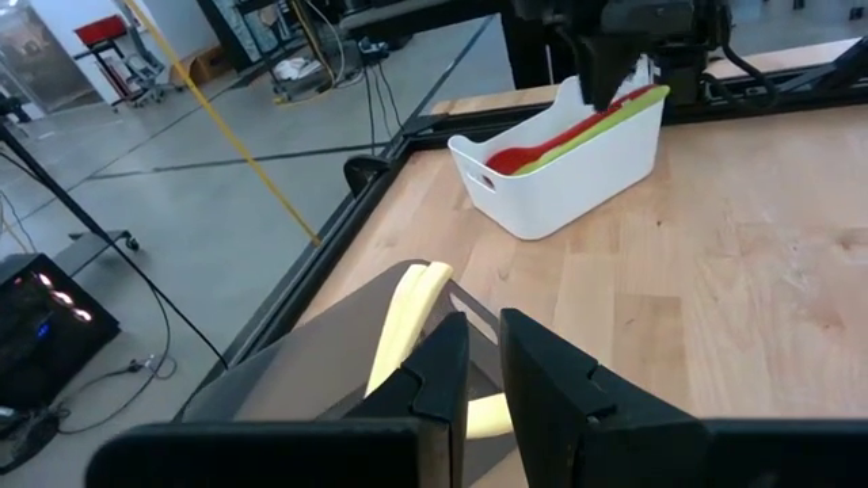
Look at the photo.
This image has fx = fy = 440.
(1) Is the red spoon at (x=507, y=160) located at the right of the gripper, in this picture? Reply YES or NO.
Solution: YES
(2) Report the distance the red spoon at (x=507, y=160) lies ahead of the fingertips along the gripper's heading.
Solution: Approximately 40.0 cm
